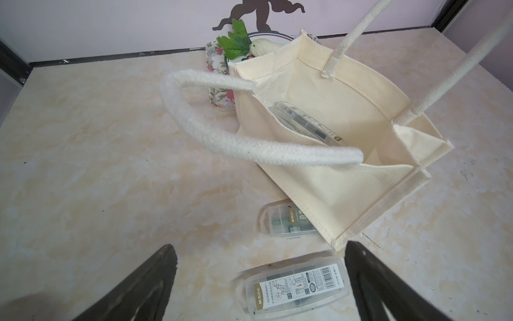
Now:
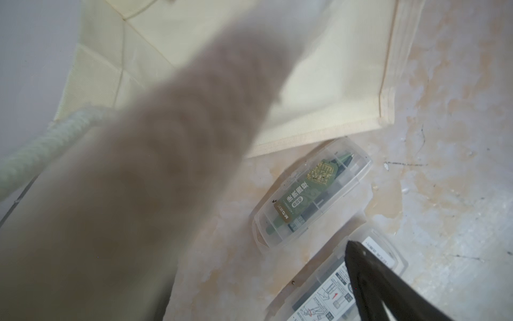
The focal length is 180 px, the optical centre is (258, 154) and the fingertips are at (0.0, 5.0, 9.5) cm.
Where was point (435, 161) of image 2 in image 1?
[387, 250]
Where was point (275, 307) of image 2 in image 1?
[249, 273]
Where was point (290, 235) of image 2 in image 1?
[285, 233]
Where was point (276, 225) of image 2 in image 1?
[283, 221]
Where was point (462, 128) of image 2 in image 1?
[408, 242]
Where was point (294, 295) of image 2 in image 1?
[270, 271]
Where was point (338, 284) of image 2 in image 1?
[304, 280]
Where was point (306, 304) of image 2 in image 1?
[278, 280]
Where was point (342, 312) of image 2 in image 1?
[298, 297]
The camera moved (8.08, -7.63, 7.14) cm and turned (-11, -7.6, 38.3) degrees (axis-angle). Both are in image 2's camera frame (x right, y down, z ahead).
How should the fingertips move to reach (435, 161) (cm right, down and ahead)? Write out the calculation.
Match in image 1: (387, 250)
Lens distortion: small, but non-square pixels can throw off triangulation
Depth by eye ~ 16.7 cm
Right of the camera = (x - centre x) * depth / focal length = (435 - 258) * 16.7 / 180 = 16.4 cm
Down from the camera = (y - centre y) * depth / focal length = (161 - 154) * 16.7 / 180 = 0.6 cm
Offset = (right, down, depth) - fingertips = (16.4, 0.6, 16.7) - (0.0, 5.0, 9.5) = (16.4, -4.4, 7.2) cm
Between the fingers? no
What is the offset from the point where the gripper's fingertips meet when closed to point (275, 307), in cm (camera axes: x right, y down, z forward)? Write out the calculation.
Match in image 1: (249, 273)
Lens distortion: small
With the camera's turn undone = (249, 273) rotated by (11, 7.6, -38.3) degrees = (331, 208)
Disparity in y = 208 - 307 = -99 px
Pixels from centre = 208 - 154 = 54 px
Depth = (focal length * move down - pixels from centre * move ahead) / disparity = (180 * (-7.63) - 54 * 7.14) / (-99) = (-1373.4 - 385.56) / (-99) = -1758.96 / (-99) = 17.8 cm
Right of the camera ~ 1.7 cm
Down from the camera ~ 14.2 cm
Offset = (right, down, depth) - fingertips = (1.7, 14.2, 17.8) - (0.0, 5.0, 9.5) = (1.7, 9.2, 8.3) cm
Between the fingers? no
